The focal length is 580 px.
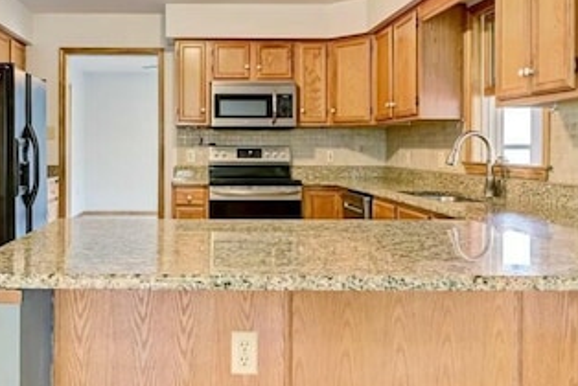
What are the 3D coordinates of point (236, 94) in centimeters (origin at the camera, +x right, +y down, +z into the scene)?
(-45, -84, 480)

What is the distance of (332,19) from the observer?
4.91 metres

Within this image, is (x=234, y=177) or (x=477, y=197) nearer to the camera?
(x=477, y=197)

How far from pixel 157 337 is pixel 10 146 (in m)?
2.34

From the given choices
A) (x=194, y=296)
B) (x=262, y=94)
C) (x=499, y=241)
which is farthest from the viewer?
(x=262, y=94)

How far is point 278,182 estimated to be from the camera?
502 centimetres

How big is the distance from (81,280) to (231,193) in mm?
3548

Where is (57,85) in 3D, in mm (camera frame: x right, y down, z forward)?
(-2123, -989, 5000)

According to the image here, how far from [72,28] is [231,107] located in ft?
5.55

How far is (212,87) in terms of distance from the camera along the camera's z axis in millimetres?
4782

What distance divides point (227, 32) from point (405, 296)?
371 centimetres

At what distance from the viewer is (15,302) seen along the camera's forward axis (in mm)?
1218

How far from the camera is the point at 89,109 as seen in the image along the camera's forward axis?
8.77m

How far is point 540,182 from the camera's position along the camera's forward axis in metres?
2.99

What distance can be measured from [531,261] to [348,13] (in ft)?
12.4

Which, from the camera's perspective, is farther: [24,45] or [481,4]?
[24,45]

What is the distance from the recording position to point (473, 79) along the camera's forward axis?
3.88 meters

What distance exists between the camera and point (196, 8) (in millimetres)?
4720

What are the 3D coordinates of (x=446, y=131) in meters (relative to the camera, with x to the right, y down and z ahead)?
(1.08, -0.45, 4.27)

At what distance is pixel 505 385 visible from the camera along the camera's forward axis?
1598mm

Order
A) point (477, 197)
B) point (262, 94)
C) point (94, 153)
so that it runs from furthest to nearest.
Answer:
point (94, 153)
point (262, 94)
point (477, 197)

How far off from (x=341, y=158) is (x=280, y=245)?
3.84 metres

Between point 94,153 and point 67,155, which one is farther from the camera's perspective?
point 94,153
